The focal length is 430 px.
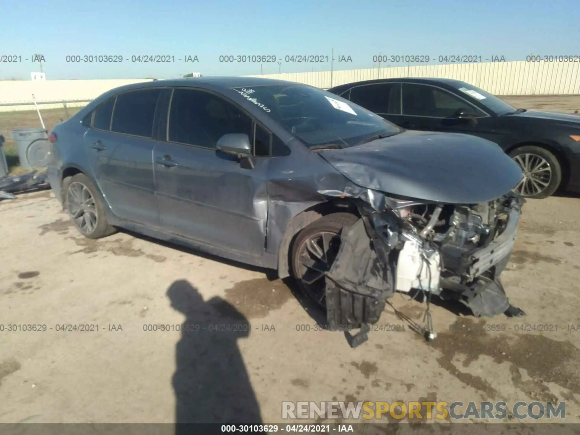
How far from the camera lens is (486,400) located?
8.12 feet

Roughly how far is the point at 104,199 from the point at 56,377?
2244mm

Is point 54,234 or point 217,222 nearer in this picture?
point 217,222

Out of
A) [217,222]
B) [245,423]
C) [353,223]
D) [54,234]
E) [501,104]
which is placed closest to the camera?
[245,423]

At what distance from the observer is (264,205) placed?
3270 millimetres

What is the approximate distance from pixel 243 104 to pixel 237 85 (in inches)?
15.9

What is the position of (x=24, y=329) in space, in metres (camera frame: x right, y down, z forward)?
(-2.08, 0.87, 3.34)

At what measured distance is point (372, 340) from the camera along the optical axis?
9.99ft

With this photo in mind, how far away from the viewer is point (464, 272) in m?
2.75

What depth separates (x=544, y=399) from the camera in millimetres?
2461

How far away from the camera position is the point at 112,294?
12.5 ft

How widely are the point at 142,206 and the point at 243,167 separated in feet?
4.62

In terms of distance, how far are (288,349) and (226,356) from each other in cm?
43

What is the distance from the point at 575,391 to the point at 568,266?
71.8 inches

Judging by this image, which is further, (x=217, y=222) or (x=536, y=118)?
(x=536, y=118)

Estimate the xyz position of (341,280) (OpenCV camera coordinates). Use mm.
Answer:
(343, 417, 2826)

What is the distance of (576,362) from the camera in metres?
2.75

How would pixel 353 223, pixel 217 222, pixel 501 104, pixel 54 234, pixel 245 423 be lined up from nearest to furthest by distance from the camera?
pixel 245 423, pixel 353 223, pixel 217 222, pixel 54 234, pixel 501 104

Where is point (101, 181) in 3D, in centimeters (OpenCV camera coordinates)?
(-201, -39, 453)

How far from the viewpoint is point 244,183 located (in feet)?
11.0

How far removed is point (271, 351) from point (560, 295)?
2433 millimetres

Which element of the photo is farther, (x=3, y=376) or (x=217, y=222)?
(x=217, y=222)

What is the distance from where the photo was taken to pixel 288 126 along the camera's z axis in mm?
3357
